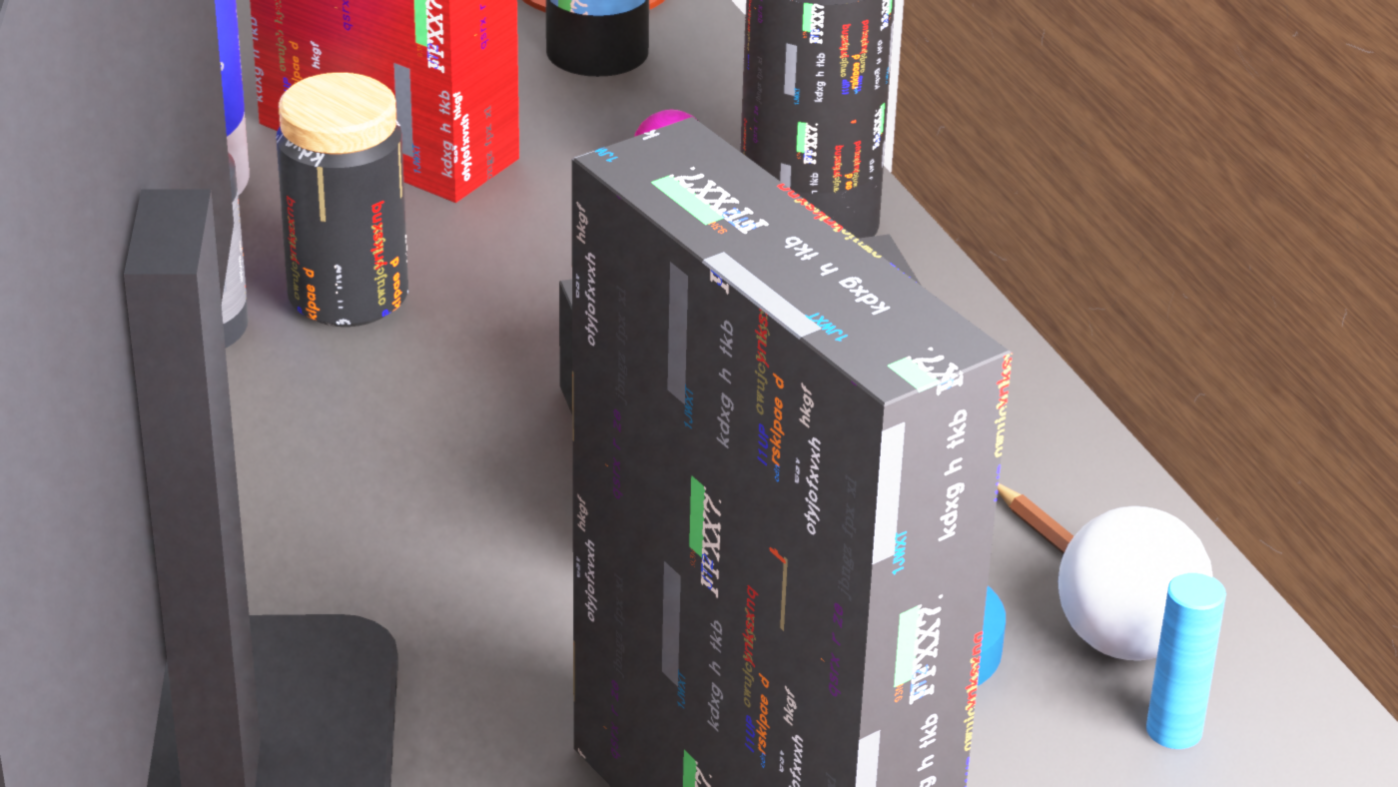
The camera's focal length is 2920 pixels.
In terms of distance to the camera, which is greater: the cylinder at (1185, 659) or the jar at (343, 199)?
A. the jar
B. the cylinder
A
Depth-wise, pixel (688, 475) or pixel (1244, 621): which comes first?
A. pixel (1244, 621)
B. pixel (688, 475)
B
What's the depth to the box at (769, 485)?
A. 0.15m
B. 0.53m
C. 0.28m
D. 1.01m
D
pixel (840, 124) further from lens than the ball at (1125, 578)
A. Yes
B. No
A
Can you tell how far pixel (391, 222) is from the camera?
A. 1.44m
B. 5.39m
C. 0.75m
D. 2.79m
A
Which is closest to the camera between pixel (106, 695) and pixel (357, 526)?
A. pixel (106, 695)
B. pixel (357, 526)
A
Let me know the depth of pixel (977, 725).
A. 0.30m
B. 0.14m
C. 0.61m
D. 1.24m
D
